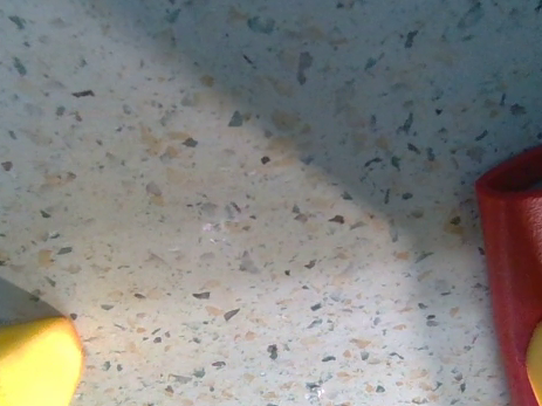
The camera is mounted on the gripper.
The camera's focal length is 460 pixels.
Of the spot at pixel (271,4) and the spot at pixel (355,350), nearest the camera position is the spot at pixel (271,4).
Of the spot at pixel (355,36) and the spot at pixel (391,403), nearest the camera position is the spot at pixel (355,36).
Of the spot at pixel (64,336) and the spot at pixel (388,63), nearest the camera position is the spot at pixel (388,63).
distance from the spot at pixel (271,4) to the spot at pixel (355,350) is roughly 3 inches
